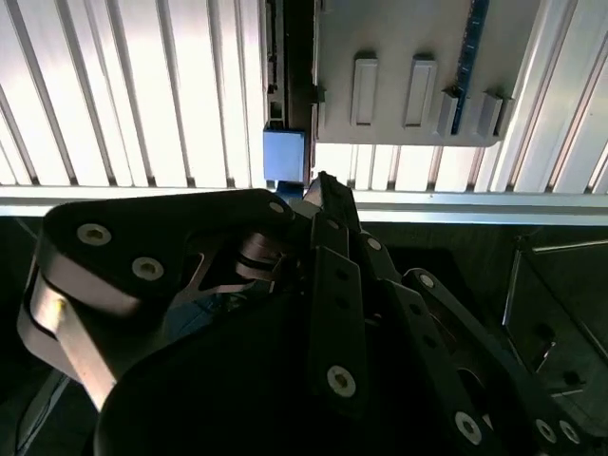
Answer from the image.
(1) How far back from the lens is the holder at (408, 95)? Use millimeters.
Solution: 312 mm
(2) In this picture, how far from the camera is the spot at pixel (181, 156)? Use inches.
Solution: 14.2 in
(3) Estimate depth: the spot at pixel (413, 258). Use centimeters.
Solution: 135.6 cm
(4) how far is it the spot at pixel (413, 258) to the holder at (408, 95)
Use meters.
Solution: 1.113 m
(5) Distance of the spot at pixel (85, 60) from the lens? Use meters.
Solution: 0.315 m
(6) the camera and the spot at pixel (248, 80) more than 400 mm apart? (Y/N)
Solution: N
